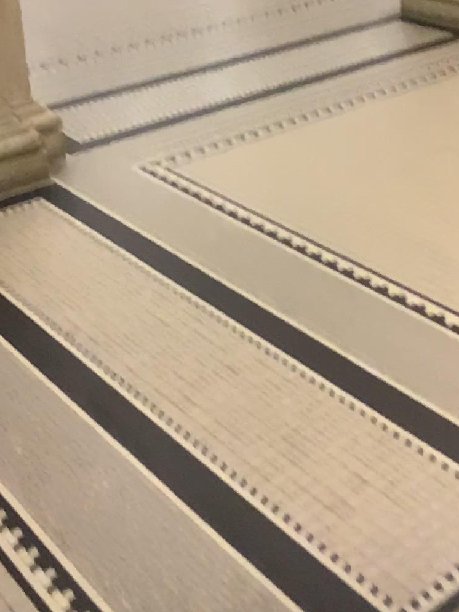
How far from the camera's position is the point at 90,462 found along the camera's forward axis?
2564mm

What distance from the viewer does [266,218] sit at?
3.74 meters

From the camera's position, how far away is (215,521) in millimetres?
2362

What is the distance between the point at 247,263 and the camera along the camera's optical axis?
344cm

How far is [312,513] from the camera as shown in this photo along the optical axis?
7.78 feet

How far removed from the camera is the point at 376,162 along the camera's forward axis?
4170mm

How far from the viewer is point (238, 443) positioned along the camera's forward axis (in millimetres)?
2601

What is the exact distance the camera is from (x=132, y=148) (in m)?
4.39

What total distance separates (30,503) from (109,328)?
78 cm

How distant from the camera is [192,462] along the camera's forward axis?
255 cm

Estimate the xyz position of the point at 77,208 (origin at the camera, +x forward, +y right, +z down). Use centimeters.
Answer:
(387, -61, -39)

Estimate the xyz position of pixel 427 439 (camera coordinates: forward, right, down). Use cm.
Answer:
(259, 52, 34)

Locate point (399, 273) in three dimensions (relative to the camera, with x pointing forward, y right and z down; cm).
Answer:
(335, 58, -11)
